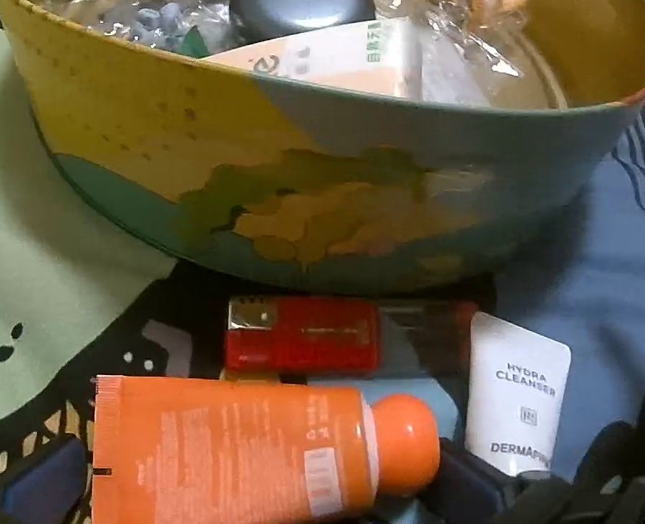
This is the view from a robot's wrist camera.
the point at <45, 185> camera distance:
16.9 centimeters
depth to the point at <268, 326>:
15.4 centimeters
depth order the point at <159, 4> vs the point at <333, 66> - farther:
the point at <159, 4>
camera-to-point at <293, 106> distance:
10.6 centimeters
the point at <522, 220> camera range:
16.0 centimeters
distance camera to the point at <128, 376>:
14.4 centimeters
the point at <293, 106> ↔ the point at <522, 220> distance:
8.9 centimeters
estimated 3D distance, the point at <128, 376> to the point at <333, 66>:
10.4 centimeters
